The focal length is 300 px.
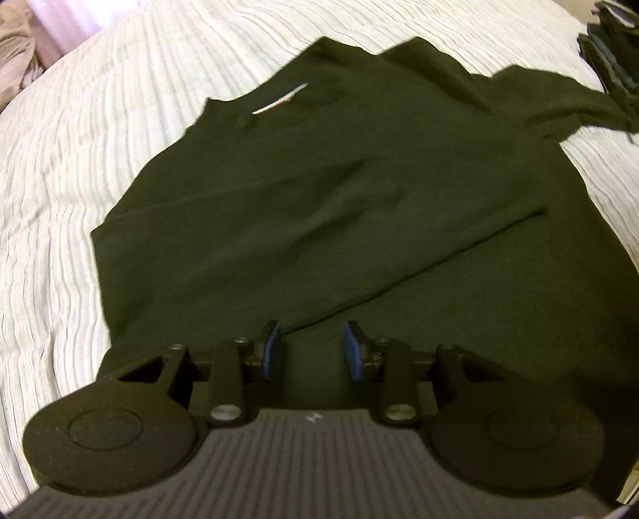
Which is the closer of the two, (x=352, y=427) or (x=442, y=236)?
(x=352, y=427)

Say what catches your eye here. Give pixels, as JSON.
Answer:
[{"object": "small white label", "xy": [285, 97]}]

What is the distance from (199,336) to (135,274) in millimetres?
82

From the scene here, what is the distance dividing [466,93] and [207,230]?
302 millimetres

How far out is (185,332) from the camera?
7.70 inches

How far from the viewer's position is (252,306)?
0.202 m

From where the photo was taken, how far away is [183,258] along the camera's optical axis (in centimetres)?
21.9

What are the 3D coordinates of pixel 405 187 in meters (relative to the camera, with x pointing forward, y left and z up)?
(0.225, -0.068, 0.065)

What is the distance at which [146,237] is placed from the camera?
0.743 ft

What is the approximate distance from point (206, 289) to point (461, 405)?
0.189 metres

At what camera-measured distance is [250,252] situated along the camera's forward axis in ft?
0.701

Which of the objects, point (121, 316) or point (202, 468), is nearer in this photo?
point (202, 468)

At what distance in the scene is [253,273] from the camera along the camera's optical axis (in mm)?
211

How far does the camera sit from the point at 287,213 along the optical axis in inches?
8.89

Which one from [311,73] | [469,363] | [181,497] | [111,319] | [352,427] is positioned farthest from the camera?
[311,73]

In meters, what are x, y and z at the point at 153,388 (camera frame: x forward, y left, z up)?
(0.067, 0.045, -0.032)

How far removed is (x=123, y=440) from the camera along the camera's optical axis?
0.046 m
